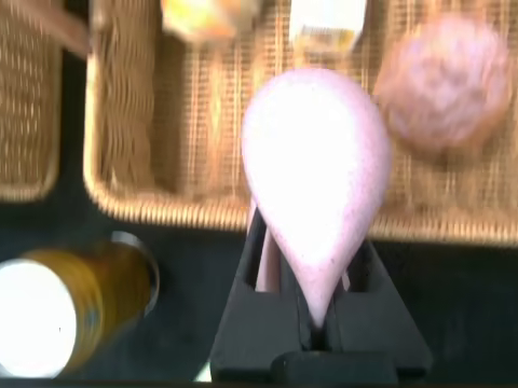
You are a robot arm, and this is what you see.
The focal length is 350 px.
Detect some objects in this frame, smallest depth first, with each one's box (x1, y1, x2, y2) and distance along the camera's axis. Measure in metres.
- pink round pastry: [373, 14, 513, 157], 0.175 m
- white small box: [289, 0, 367, 55], 0.198 m

